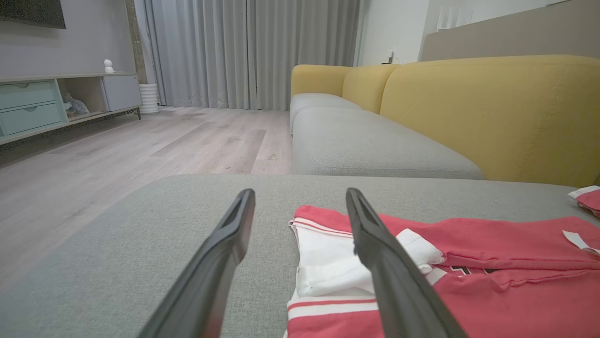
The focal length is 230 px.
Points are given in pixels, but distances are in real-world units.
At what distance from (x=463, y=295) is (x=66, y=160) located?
2.092m

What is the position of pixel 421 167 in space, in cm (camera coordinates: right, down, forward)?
(34.8, -3.3, 64.8)

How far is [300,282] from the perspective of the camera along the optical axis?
0.207m

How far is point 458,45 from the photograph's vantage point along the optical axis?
4.216ft

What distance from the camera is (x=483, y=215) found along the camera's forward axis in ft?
1.093

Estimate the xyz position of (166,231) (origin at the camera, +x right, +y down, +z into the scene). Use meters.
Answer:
(-0.172, 0.067, 0.290)

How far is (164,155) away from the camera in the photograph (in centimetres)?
157.8

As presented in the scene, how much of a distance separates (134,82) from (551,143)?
10.568ft

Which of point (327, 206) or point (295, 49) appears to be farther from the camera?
point (295, 49)

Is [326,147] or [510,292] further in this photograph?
[326,147]

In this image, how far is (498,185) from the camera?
1.529 ft

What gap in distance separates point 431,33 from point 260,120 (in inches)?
75.94

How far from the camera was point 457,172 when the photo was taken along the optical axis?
0.654 meters

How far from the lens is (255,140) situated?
6.581ft

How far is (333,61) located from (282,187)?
11.556ft

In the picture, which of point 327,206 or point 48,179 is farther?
point 48,179

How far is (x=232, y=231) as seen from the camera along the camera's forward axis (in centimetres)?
7.7

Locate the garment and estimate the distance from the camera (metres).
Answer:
(492, 263), 0.228 metres
